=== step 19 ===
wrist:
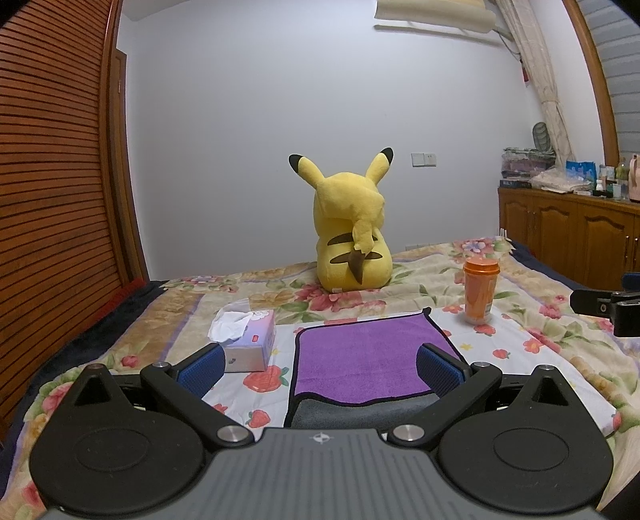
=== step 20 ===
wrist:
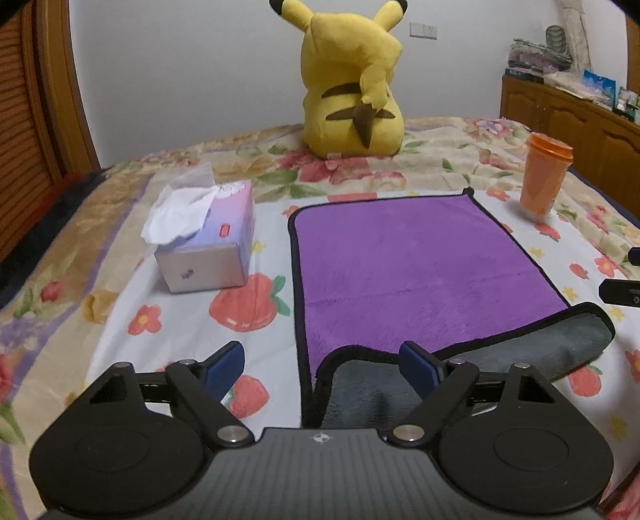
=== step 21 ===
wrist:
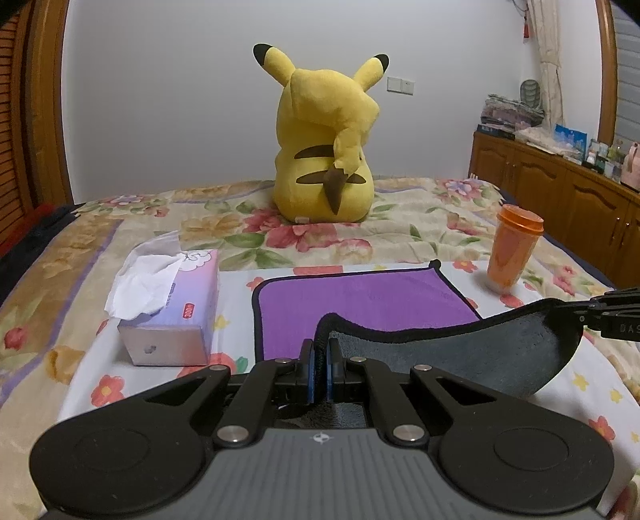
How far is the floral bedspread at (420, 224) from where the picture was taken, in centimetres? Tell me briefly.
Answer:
About 71.0 centimetres from the camera.
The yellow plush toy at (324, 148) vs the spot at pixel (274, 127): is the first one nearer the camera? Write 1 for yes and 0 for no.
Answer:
1
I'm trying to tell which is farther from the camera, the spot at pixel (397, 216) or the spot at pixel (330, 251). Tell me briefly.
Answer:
That would be the spot at pixel (397, 216).
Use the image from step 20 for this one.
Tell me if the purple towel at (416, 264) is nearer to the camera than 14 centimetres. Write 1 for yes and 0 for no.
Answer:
0
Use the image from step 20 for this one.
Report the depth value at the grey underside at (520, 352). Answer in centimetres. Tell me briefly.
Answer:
About 21.0 centimetres.
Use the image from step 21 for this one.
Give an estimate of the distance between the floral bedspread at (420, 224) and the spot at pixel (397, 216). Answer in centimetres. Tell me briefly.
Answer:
Roughly 6.5 centimetres.
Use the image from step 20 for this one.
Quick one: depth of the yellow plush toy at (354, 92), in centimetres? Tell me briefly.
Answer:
Depth: 55.1 centimetres.
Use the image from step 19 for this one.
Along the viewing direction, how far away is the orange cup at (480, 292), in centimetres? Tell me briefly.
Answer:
That's 56.5 centimetres.
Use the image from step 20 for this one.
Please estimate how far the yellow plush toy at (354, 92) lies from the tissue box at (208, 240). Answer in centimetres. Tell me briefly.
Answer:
About 48.9 centimetres.
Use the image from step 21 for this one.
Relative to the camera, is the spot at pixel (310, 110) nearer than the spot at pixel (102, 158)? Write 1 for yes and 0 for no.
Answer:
1
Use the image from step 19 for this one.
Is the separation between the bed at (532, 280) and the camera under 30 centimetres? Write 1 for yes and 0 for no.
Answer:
0
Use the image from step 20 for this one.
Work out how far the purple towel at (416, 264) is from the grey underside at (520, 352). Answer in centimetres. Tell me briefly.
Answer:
They're about 15.1 centimetres apart.
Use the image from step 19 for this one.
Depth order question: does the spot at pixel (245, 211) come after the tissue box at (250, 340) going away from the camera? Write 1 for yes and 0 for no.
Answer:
1
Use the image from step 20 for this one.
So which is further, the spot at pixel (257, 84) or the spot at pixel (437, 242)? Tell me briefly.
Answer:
the spot at pixel (257, 84)
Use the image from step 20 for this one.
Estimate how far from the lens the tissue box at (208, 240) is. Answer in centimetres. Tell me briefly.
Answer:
The tissue box at (208, 240) sits about 27.6 centimetres away.
